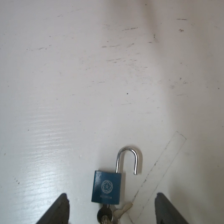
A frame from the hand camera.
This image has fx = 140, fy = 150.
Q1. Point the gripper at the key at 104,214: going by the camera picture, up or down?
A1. Down

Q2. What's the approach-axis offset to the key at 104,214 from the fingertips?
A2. About 14 millimetres

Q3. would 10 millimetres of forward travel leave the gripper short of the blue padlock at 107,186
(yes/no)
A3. Yes

